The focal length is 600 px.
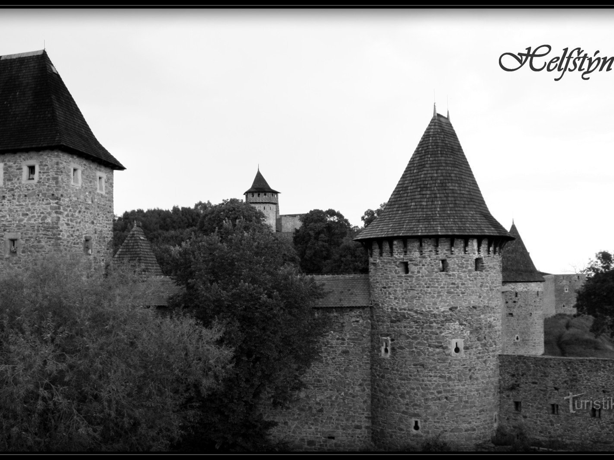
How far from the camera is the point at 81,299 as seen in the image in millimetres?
14631

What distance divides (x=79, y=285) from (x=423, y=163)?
1071 cm

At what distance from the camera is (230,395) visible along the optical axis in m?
17.6

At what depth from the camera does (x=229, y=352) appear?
1650cm

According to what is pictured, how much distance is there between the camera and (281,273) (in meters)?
17.9

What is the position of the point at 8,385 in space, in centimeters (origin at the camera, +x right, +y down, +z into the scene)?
(-647, 338, 1287)

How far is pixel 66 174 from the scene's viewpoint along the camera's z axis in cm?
1928

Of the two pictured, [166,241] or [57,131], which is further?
[166,241]

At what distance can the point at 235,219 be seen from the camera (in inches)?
1835

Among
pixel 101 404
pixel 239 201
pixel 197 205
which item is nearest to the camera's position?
pixel 101 404

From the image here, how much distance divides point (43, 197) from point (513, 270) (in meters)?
23.4

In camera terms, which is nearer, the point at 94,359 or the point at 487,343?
the point at 94,359

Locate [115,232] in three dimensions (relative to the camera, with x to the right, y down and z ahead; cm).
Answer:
(-2062, 26, 6430)

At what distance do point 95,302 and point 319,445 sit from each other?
343 inches

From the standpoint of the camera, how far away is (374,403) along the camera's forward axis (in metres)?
18.8

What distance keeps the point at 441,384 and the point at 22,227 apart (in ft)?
45.7

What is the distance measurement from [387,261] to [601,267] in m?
28.5

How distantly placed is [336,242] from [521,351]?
815 inches

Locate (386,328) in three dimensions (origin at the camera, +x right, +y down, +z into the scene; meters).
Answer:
(2.42, 3.02, 18.35)

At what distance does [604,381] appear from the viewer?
17.6 metres

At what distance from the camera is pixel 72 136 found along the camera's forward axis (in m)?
19.7

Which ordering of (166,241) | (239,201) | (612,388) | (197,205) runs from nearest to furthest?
(612,388), (239,201), (166,241), (197,205)

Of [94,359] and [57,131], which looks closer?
[94,359]
